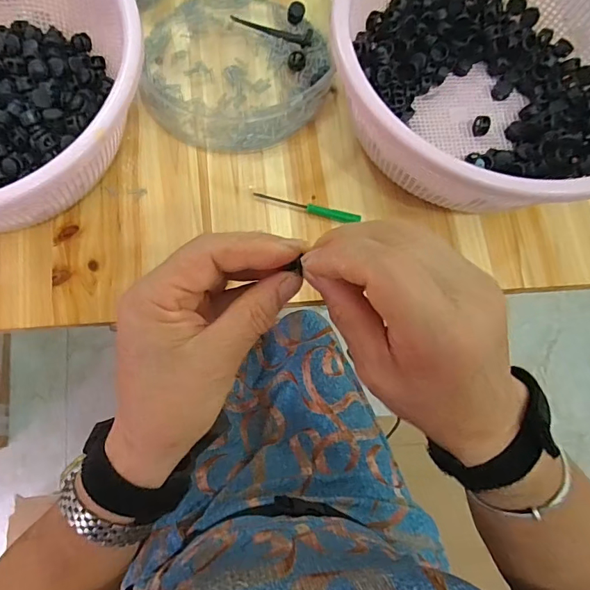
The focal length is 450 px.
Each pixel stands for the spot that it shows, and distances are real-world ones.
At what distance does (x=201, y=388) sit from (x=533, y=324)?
1.250 meters

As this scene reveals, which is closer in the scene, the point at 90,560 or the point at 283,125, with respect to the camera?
the point at 90,560

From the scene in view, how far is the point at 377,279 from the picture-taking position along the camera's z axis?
0.593 ft

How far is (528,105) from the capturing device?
0.477m

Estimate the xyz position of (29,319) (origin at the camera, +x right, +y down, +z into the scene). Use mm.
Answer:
(-228, 21, 356)

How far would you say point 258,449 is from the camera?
22.60 inches

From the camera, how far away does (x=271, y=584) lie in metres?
0.236

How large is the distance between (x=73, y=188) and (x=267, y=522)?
0.333m

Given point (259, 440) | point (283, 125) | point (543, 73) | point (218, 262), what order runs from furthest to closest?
point (259, 440) > point (543, 73) > point (283, 125) > point (218, 262)

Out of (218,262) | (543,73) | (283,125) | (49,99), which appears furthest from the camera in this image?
(543,73)

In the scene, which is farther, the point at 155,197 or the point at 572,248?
the point at 572,248

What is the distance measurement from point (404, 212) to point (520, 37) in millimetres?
215

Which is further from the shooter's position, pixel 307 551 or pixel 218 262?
pixel 307 551

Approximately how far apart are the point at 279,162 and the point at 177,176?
3.79 inches

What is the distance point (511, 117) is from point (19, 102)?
0.448 meters

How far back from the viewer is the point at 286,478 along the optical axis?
51.8 cm

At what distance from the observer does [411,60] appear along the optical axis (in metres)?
0.457

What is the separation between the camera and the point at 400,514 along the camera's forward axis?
0.517m

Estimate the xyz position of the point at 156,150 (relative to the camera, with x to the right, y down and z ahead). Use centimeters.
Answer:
(-13.4, -13.5, 42.0)

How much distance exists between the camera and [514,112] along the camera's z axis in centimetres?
47.5

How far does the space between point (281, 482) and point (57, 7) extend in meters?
0.562

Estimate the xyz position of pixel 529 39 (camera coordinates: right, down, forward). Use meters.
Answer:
(0.221, -0.246, 0.484)

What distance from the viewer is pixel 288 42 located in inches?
18.39
